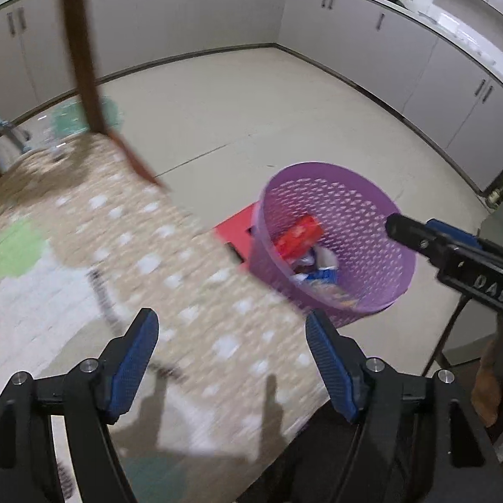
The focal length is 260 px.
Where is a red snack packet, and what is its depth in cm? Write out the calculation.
Pixel: (306, 230)
Edges: (289, 228), (309, 249)
Apparent size = sqrt((309 - 289)**2 + (249 - 228)**2) = 29 px
True size ~ 4.7 cm
Distance = focal length * true size / apparent size = 260 * 4.7 / 29 = 42.1 cm
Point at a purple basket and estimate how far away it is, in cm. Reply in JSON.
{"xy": [351, 209], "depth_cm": 37.3}
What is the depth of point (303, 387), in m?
0.178
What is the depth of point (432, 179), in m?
1.089
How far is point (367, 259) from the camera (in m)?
0.372
